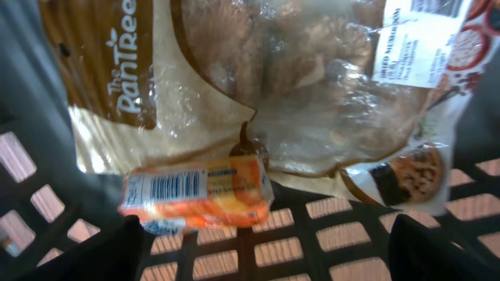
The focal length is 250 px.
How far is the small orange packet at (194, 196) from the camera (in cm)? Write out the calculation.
Real size ≈ 7.7 cm
Opposite edges: (120, 204), (271, 188)
Apparent size = √((271 - 120)² + (204 - 188)²) = 152 px
Depth = focal length × real size / apparent size = 250 × 7.7 / 152 = 12.7 cm
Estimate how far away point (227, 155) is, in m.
0.141
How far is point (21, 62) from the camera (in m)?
0.138
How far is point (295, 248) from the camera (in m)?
0.139
